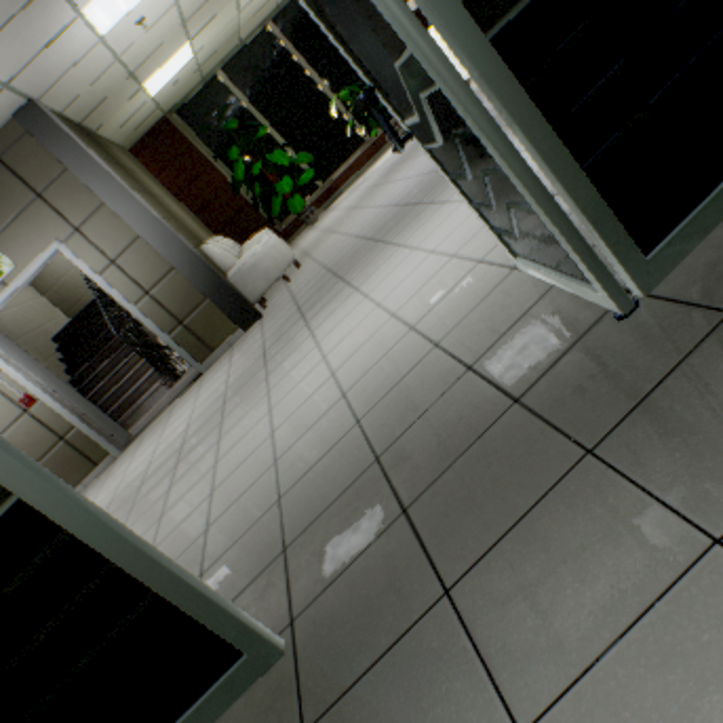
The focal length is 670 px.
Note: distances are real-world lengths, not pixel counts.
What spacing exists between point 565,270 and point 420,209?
12.9 feet

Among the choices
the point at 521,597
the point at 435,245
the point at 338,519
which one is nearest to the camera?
the point at 521,597

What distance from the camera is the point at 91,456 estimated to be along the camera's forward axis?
8.77 m

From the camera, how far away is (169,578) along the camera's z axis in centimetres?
193

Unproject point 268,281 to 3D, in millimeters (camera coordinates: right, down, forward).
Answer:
(-1144, -1019, 9092)

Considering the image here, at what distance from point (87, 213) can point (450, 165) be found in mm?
6613

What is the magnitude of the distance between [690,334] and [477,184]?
1.06 meters

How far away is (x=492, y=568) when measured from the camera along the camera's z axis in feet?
5.16

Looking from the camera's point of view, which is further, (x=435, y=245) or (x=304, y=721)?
(x=435, y=245)

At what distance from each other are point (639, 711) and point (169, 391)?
32.1 feet

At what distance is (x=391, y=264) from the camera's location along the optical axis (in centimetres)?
521

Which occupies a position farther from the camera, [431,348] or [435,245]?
[435,245]

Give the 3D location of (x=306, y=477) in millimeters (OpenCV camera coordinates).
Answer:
(-229, 525, 3052)

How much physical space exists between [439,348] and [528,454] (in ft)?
4.02

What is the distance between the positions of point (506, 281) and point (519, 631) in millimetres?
1920

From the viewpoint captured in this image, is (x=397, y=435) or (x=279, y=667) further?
(x=397, y=435)

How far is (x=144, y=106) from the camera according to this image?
1206 cm

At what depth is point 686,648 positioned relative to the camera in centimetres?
103

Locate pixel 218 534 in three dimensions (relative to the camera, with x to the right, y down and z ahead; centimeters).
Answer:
(-69, 86, 340)

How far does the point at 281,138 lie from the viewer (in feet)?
47.2

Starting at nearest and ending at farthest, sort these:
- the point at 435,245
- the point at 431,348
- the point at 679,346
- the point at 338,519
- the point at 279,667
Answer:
the point at 679,346 → the point at 279,667 → the point at 338,519 → the point at 431,348 → the point at 435,245

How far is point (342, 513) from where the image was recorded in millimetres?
2470

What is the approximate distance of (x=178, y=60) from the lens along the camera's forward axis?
1131cm
